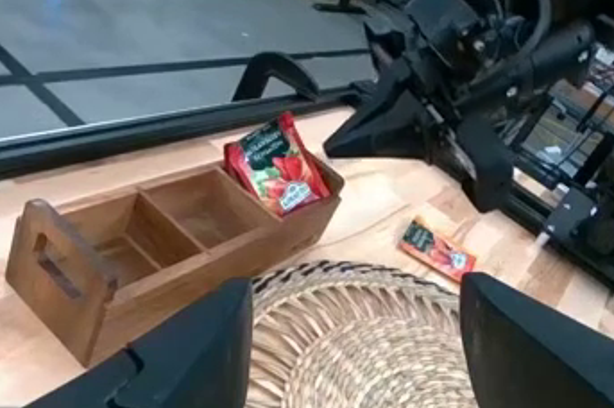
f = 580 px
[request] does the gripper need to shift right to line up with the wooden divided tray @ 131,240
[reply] Nope
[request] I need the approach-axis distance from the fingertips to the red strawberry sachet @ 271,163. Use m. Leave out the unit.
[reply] 0.346
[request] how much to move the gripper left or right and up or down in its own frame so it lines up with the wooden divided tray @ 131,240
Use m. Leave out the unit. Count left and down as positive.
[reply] 0.131, 0.103
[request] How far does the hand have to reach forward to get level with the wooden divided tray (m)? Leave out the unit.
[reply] 0.264
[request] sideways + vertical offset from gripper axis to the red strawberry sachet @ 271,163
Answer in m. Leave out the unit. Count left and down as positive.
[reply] 0.040, 0.073
